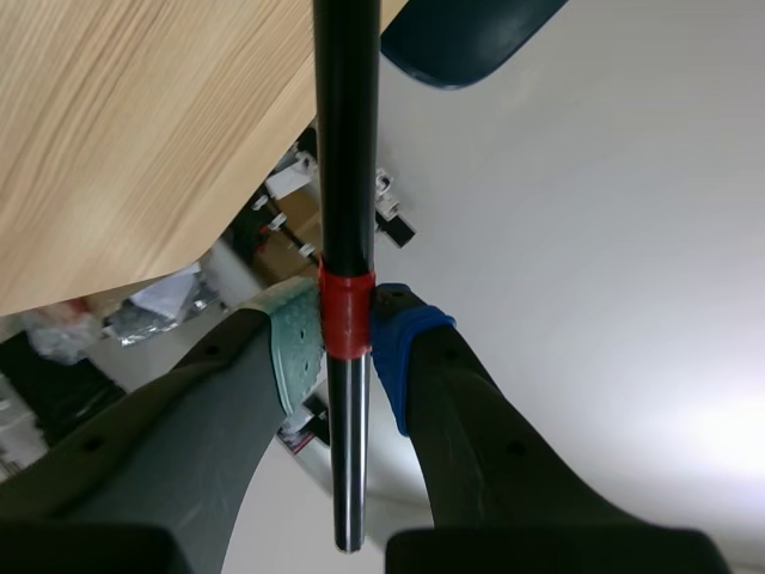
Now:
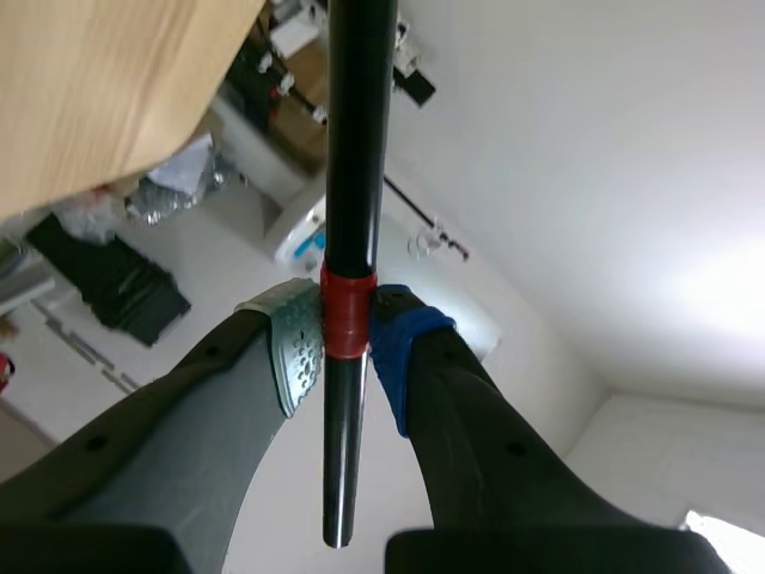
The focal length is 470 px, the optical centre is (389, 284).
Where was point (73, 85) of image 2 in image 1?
[129, 199]
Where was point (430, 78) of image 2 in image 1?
[410, 223]
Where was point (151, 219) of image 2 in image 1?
[126, 340]
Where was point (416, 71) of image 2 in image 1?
[397, 216]
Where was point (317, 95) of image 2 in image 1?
[306, 230]
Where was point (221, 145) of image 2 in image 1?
[207, 273]
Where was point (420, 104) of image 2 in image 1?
[400, 245]
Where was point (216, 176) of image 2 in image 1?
[198, 302]
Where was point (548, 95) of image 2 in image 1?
[516, 241]
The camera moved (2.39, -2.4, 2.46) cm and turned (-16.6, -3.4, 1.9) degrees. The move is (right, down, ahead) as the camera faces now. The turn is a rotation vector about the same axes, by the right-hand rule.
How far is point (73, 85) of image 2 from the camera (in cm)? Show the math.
Same point in image 1: (129, 199)
Lens distortion: small
Without the rotation = (129, 199) rotated by (16.6, 3.4, -1.9) degrees = (136, 61)
Parallax in x = 136 - 73 = 63 px
Pixels from centre = 136 - 389 = -253 px
Depth = (focal length * move right - pixels from centre * move ahead) / parallax = (470 * 2.39 - (-253) * 2.46) / 63 = (1123.3 - (-622.38)) / 63 = 1745.68 / 63 = 27.7 cm
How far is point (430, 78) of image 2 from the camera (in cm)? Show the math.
Same point in image 1: (410, 223)
Lens distortion: small
Without the rotation = (410, 223) rotated by (16.6, 3.4, -1.9) degrees = (437, 73)
Parallax in x = 437 - 430 = 7 px, too small to triangulate
Estimated depth: about 175.7 cm
